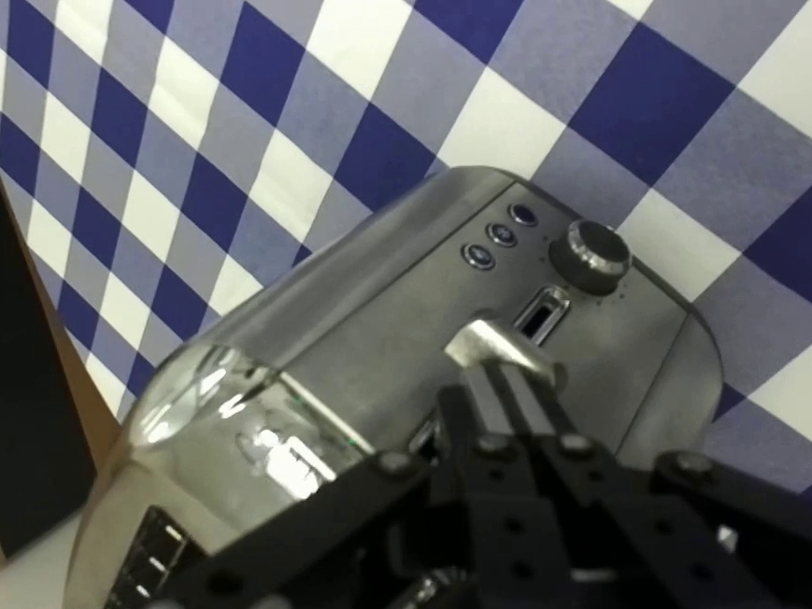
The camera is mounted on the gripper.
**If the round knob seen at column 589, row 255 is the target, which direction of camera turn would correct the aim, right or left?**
right

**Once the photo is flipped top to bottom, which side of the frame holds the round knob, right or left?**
right

